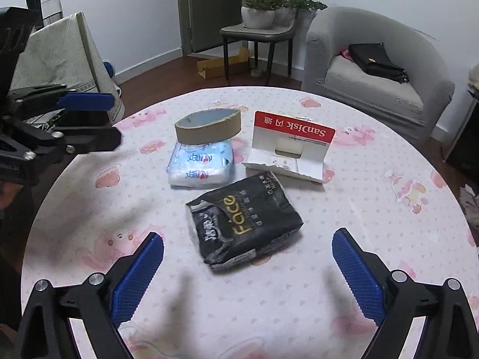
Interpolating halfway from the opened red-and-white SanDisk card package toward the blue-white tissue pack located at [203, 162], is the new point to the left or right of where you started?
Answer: Left
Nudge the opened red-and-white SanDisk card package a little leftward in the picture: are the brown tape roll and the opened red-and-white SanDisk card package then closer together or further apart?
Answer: Closer together
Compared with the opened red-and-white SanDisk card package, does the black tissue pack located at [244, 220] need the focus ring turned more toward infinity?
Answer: No
